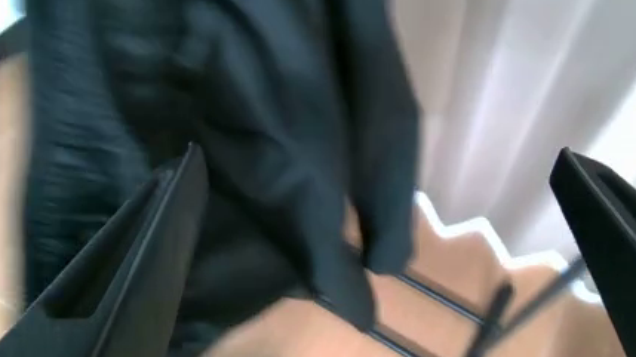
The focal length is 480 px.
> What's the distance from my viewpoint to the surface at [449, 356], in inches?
41.3
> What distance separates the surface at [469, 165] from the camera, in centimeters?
100.8
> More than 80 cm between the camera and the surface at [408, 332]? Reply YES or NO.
YES
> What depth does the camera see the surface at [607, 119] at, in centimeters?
71.2
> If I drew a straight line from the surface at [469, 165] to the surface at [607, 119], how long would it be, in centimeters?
32.6
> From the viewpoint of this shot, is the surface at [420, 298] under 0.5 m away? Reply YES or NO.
NO
